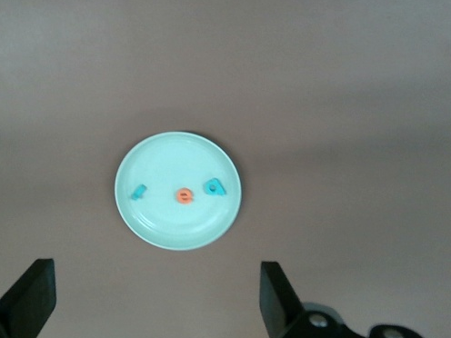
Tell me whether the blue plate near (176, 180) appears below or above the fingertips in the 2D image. The blue plate near (176, 180) appears above the fingertips in the 2D image.
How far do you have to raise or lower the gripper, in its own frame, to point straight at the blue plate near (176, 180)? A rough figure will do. Move the gripper 5cm down.
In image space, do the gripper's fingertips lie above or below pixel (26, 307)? In the camera image, the gripper's fingertips are above pixel (26, 307).
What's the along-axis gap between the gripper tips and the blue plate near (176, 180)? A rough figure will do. 40cm in the pointing direction.
